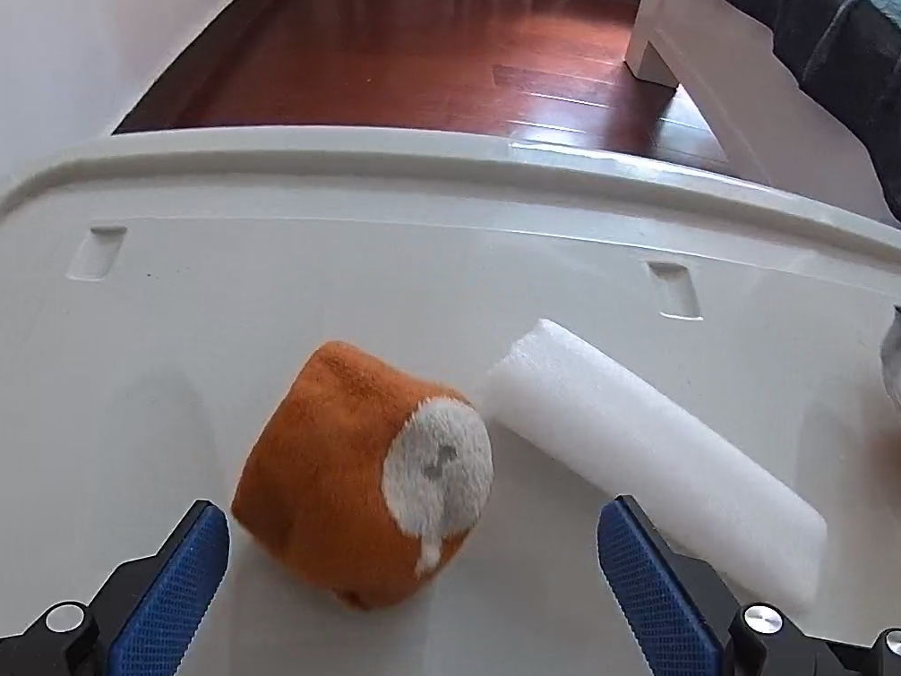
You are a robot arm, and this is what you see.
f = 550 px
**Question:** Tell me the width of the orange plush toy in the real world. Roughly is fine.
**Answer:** I'd say 2 inches.

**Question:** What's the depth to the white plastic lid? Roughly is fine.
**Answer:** Depth: 6 inches.

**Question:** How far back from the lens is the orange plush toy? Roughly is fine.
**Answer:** Close to 4 inches.

